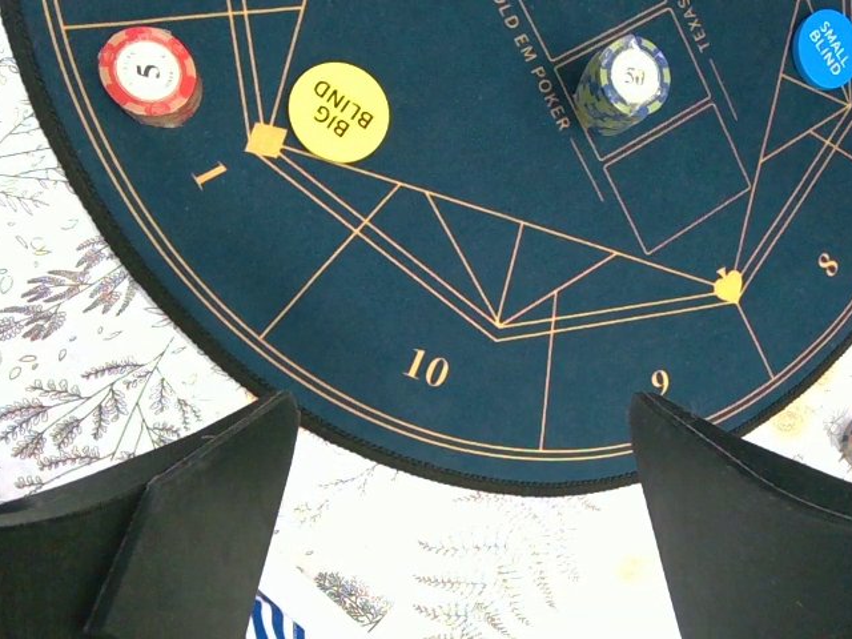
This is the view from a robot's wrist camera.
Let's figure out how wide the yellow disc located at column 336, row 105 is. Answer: 51 mm.
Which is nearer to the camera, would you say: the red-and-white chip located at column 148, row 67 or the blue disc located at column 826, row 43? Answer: The red-and-white chip.
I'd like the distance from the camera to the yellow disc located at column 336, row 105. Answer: 295 mm.
